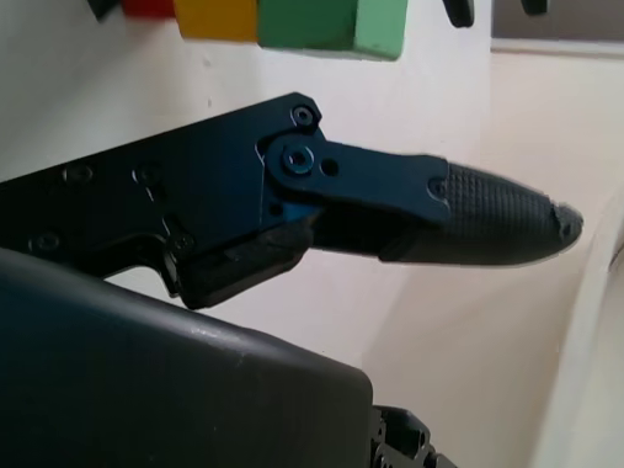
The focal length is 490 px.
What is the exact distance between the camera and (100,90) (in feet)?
0.874

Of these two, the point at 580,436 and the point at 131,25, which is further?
the point at 580,436

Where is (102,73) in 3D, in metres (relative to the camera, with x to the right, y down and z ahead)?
(-0.111, -0.085, 0.265)

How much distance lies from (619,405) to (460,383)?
0.242 m

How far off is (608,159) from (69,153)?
97.3 cm

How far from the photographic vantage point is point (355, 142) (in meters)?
0.524

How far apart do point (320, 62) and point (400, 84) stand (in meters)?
0.184

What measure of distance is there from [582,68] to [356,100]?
32.29 inches

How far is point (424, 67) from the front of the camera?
0.638m

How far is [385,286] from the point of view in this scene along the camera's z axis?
701 millimetres

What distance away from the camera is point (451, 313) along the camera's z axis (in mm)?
793

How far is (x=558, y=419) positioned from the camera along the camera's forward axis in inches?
23.59

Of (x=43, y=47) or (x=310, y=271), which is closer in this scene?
(x=43, y=47)

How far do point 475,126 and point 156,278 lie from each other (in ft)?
2.448

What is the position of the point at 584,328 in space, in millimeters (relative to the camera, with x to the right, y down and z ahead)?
(392, 136, 673)

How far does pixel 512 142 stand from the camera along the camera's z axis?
0.971m

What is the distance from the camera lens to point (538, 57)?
1100 mm

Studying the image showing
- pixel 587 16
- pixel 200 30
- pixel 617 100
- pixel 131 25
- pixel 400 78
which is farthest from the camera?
pixel 587 16

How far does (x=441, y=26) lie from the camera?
65.7 centimetres

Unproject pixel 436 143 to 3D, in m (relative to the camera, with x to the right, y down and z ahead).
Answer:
(0.193, -0.140, 0.748)

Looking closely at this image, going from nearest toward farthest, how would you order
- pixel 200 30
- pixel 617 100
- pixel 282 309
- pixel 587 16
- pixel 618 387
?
pixel 200 30
pixel 282 309
pixel 618 387
pixel 617 100
pixel 587 16

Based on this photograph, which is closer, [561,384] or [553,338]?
[561,384]

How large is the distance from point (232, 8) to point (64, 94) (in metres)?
0.101
